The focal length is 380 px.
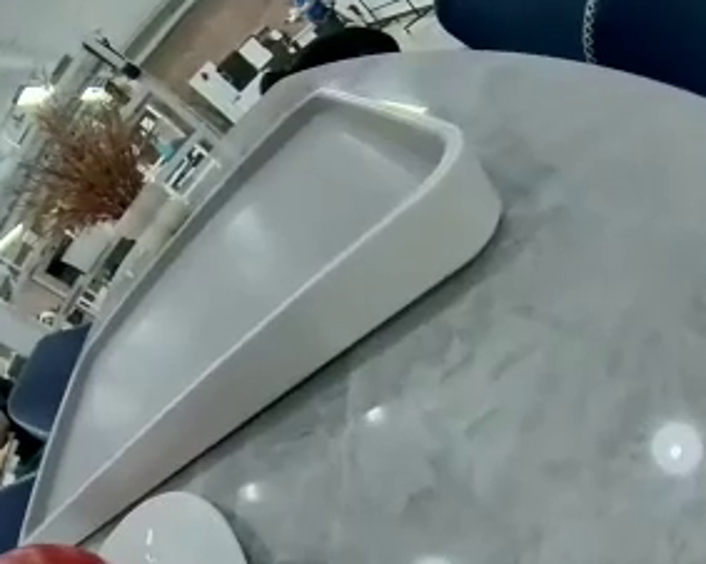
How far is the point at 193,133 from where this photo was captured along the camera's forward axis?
2375mm

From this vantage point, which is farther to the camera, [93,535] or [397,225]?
[93,535]

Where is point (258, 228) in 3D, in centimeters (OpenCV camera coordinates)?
(-6.3, -3.9, 26.5)

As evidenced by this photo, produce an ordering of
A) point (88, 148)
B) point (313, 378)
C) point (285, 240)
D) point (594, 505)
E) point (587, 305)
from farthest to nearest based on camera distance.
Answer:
point (88, 148)
point (285, 240)
point (313, 378)
point (587, 305)
point (594, 505)

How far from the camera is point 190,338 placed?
0.752ft

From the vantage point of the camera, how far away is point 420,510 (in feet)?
0.285

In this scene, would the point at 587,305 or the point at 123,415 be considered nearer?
the point at 587,305

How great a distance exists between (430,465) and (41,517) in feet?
1.068

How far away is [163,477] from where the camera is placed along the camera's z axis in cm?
15.1

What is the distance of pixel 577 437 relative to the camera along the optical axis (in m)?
0.081

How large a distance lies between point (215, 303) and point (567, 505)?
217mm

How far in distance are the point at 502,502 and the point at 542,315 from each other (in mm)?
54

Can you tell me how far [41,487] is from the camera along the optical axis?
21.9 cm

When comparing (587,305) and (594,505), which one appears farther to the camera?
(587,305)

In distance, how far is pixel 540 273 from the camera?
120 mm

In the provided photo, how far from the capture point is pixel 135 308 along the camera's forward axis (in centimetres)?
37.0

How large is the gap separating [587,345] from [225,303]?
0.189 meters

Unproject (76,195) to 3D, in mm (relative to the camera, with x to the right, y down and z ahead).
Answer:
(-358, -146, 450)

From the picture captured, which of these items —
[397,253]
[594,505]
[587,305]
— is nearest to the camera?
[594,505]

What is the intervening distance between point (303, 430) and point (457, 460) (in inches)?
2.38

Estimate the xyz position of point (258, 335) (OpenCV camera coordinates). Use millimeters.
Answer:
(-32, 17, 128)

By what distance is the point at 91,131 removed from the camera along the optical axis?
441mm
